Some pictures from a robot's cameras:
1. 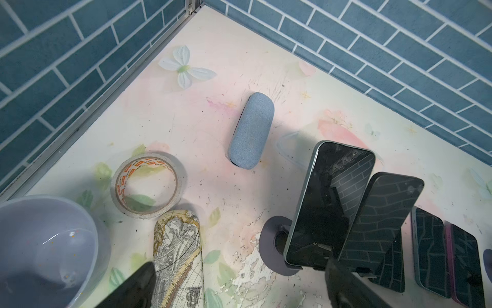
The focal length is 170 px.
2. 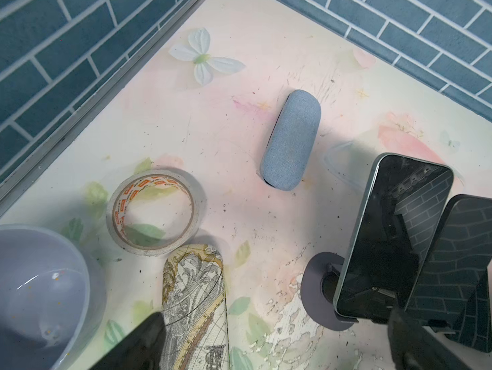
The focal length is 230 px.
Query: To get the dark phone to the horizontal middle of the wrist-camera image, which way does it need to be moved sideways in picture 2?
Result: Left
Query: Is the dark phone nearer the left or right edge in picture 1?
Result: Right
